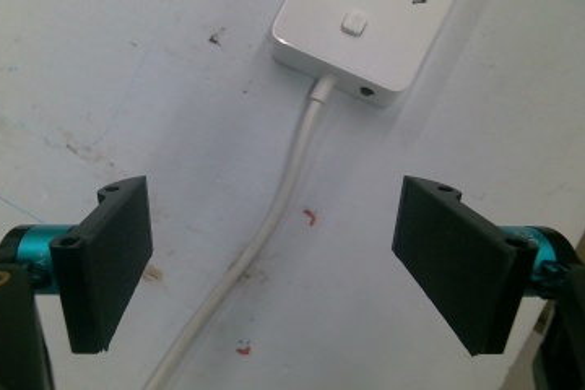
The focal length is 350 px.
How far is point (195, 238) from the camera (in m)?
0.235
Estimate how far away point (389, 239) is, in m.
0.220
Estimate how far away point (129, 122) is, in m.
0.246
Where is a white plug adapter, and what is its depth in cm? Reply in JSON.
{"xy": [359, 39], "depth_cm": 20.0}
